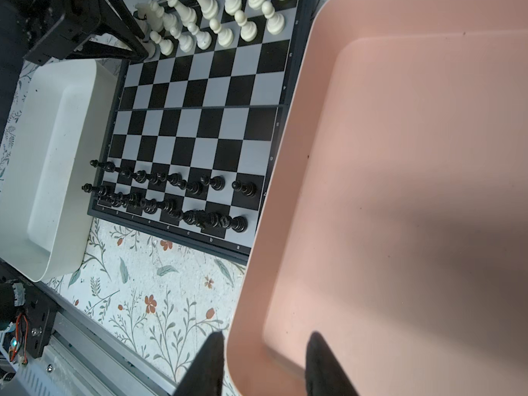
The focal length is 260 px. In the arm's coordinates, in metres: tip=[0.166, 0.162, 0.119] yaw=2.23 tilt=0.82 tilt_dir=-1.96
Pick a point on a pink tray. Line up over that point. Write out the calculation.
Pink tray: at (467, 175)
Where the gripper would land: (331, 303)
Gap right in the image: about 0.090 m
Gap up in the image: about 0.077 m
Image right, in the arm's axes = (cos(yaw), sin(yaw)) = (cos(2.23), sin(2.23)) = (-0.612, 0.790)
Image up, in the arm's axes = (-sin(yaw), cos(yaw)) = (-0.790, -0.612)
Move = gap right * image right + gap up * image up = 0.090 * (-0.612, 0.790) + 0.077 * (-0.790, -0.612) = (-0.116, 0.024) m
Goal = tip + move = (0.166, 0.162) + (-0.116, 0.024) = (0.050, 0.186) m
Length of the move = sqrt((-0.116)^2 + 0.024^2) = 0.118 m
Lined up to begin with (within 0.02 m)? 0.118 >= 0.02, so no
